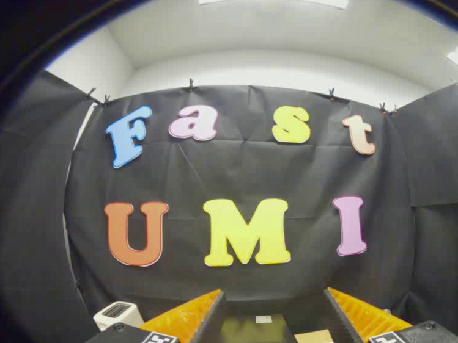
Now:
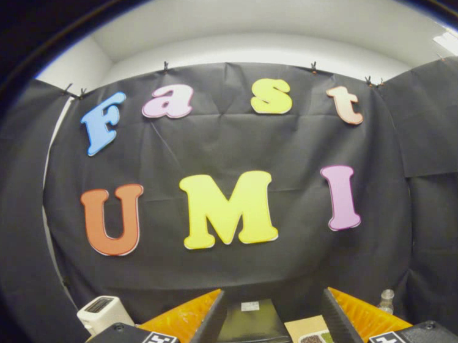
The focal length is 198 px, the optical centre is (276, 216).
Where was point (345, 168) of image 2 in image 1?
[355, 199]
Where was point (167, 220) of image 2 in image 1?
[189, 238]
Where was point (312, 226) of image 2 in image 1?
[322, 251]
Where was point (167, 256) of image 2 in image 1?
[187, 270]
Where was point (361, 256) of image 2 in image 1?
[365, 278]
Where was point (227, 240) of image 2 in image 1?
[244, 260]
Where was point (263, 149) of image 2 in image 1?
[282, 177]
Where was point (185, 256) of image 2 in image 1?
[205, 272]
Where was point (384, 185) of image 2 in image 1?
[390, 213]
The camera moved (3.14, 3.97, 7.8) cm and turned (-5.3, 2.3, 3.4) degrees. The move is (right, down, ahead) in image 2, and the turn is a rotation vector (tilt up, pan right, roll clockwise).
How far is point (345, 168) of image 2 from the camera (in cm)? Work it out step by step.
Same point in image 1: (355, 199)
Lens distortion: too large to triangulate
Depth by eye ≈ 81.1 cm
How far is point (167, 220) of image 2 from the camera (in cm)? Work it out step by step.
Same point in image 1: (189, 238)
Lens distortion: too large to triangulate
Depth by eye ≈ 64.3 cm
